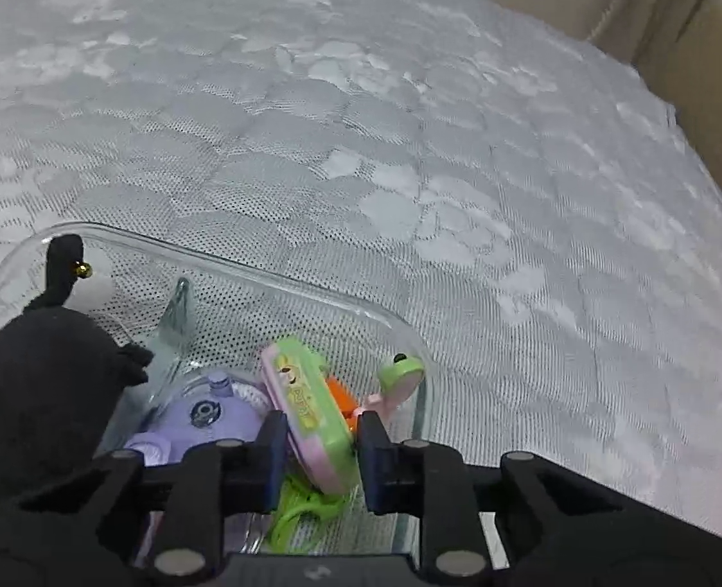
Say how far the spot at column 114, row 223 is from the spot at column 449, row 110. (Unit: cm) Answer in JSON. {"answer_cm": 33.7}
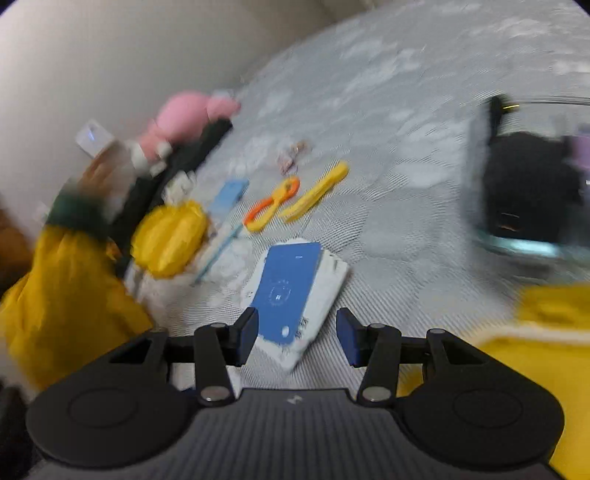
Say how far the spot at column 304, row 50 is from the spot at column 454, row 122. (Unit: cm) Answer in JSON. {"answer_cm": 99.5}
